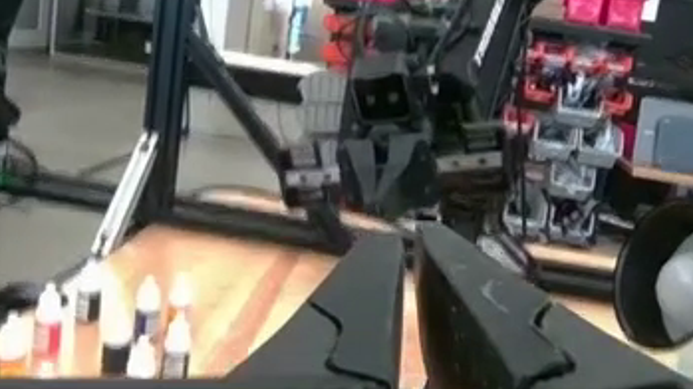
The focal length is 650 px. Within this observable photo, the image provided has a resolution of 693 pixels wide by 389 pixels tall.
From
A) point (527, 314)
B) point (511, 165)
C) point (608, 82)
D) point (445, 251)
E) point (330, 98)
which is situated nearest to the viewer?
point (527, 314)

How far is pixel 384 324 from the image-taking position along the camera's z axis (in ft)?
0.231

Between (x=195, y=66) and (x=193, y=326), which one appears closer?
(x=193, y=326)

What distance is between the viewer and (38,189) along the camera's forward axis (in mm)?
790

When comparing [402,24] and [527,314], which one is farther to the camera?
[402,24]

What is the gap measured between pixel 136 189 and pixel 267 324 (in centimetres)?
24.5

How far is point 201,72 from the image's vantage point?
0.751 metres

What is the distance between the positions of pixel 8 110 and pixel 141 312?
0.432 m

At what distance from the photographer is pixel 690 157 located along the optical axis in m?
2.193

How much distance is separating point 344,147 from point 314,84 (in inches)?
92.86

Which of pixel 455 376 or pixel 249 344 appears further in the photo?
pixel 249 344

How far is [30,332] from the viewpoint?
50.3 cm

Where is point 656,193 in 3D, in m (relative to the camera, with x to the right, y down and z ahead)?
(1.144, -0.007, 2.374)

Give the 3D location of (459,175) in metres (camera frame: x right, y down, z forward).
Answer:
(0.087, -0.015, 0.498)

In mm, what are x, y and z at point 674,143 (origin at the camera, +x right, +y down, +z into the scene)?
(1129, -177, 2199)

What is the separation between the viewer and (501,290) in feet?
0.260

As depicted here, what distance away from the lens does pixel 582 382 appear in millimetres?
58

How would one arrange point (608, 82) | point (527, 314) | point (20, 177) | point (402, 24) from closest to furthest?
point (527, 314) < point (402, 24) < point (20, 177) < point (608, 82)

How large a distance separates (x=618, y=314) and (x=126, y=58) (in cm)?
447.4

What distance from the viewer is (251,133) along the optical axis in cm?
73.3

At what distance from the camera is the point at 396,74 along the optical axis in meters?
0.486

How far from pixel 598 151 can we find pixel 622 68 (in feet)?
0.981
